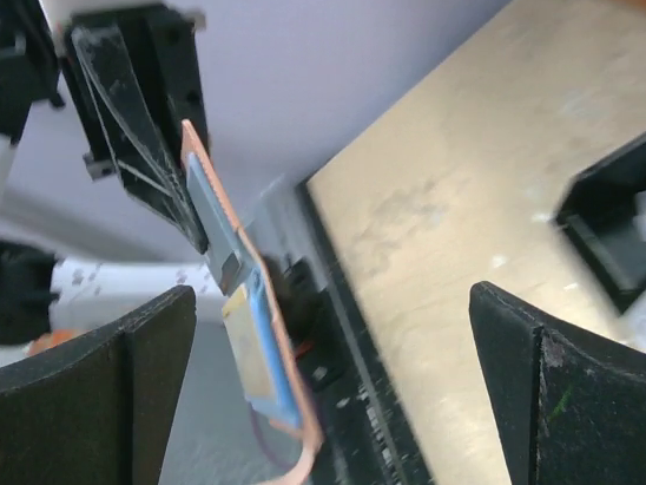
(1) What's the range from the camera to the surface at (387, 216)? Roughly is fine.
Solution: around 66 centimetres
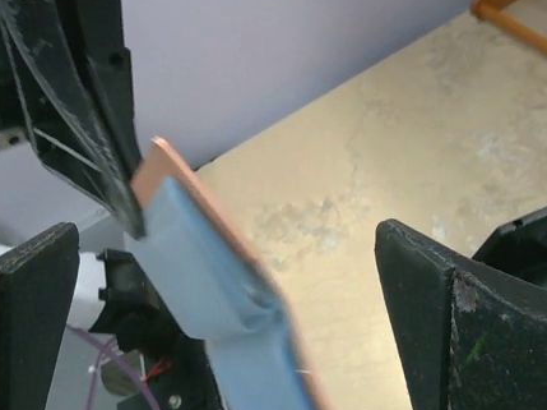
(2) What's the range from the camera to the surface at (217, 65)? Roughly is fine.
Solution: around 70 centimetres
